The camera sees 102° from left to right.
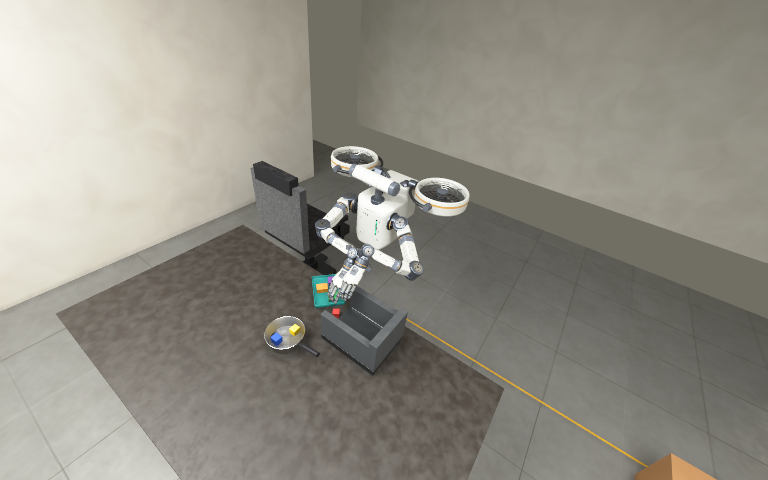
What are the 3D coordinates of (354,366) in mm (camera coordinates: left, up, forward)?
(132, -568, 1413)

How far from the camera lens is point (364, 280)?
2.95m

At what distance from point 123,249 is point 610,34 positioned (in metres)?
5.72

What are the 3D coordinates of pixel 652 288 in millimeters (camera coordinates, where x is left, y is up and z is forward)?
(-2795, -505, 3275)

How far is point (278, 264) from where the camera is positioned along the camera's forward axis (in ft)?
6.17

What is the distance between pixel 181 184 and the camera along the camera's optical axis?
3.02 metres

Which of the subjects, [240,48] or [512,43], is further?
[512,43]

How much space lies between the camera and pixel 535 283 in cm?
315.7

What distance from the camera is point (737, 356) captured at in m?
2.68

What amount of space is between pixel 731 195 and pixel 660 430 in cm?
338.0

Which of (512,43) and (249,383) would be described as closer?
(249,383)

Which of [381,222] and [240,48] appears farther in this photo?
[240,48]

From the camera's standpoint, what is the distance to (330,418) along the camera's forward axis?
1.23m

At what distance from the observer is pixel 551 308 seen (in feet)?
9.53

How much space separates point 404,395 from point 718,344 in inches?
125.86

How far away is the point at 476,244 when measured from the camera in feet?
11.76

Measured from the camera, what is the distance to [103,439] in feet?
5.79

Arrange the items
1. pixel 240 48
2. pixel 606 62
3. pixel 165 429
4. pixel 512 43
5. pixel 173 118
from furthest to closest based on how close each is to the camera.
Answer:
pixel 512 43 → pixel 606 62 → pixel 240 48 → pixel 173 118 → pixel 165 429

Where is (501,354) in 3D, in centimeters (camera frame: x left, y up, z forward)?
(-91.9, -89.6, 246.1)

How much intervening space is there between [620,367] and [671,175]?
299.4cm

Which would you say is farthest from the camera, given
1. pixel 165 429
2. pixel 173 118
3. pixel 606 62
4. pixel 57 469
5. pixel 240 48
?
pixel 606 62

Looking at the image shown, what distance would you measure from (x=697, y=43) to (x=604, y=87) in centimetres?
85.7

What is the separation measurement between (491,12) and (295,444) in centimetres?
532.6
